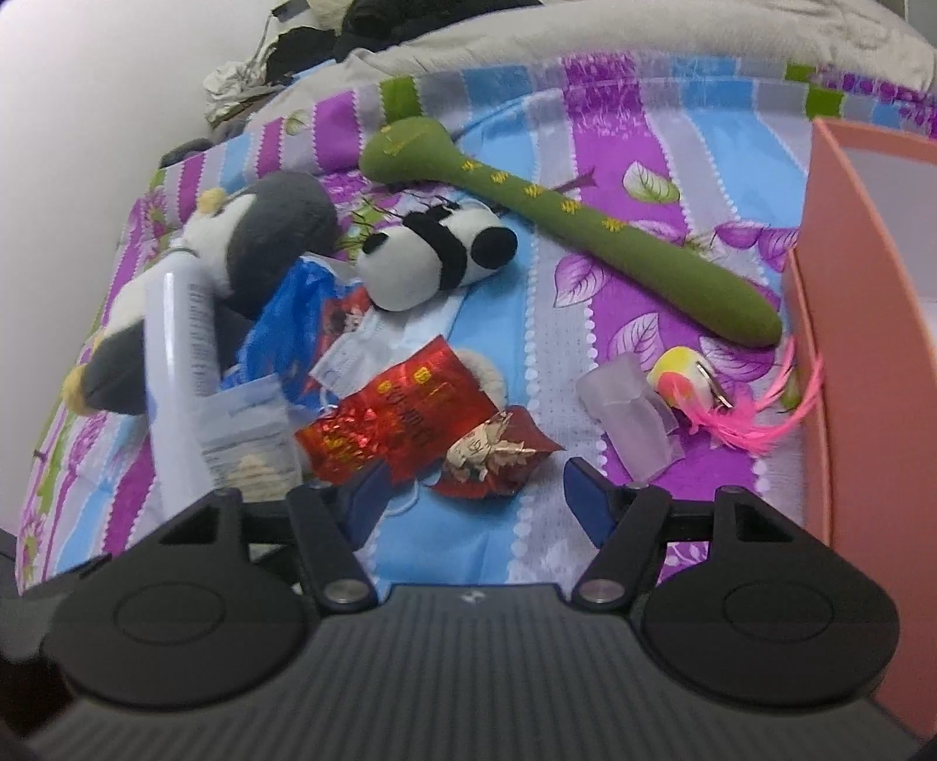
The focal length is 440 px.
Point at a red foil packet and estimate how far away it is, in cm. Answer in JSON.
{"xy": [399, 416], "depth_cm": 22.2}
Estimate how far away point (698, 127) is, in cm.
31.6
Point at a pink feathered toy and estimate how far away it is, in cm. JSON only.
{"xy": [703, 387], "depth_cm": 19.0}
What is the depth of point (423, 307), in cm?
29.8
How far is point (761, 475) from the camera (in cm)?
16.5
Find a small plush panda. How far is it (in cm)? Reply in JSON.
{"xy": [434, 258], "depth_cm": 27.8}
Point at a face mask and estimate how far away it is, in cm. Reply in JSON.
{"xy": [363, 346], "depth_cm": 26.2}
